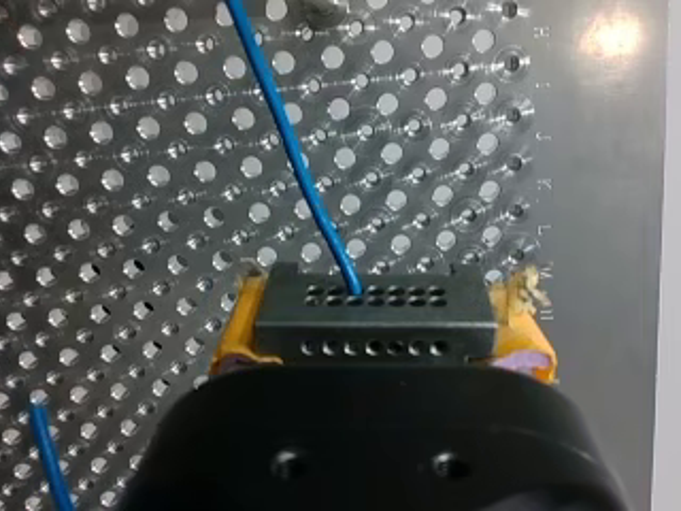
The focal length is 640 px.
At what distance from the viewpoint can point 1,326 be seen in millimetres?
306

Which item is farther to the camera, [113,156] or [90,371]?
[90,371]

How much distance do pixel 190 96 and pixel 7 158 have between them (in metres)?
0.085

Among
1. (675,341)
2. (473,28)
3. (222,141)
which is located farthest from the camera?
(675,341)

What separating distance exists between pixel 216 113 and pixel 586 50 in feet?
0.502

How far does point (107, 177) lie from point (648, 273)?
241mm

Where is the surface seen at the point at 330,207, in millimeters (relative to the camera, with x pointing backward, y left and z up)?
(-279, 4, 21)

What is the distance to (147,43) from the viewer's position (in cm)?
26.4

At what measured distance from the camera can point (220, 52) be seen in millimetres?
263

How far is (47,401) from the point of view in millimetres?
317

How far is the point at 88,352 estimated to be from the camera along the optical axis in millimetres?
307

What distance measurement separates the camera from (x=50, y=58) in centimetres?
26.8

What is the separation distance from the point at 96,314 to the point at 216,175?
0.090 meters

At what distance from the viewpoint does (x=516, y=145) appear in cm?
26.6

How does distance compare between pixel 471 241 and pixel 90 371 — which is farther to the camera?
pixel 90 371

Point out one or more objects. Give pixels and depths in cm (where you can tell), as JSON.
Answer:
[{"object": "table", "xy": [52, 160], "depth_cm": 28.1}, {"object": "cable", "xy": [290, 137]}, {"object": "black connector", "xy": [371, 318]}]

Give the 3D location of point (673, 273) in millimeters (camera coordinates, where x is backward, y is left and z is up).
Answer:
(-286, -152, -8)

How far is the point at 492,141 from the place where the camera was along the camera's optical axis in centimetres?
26.5
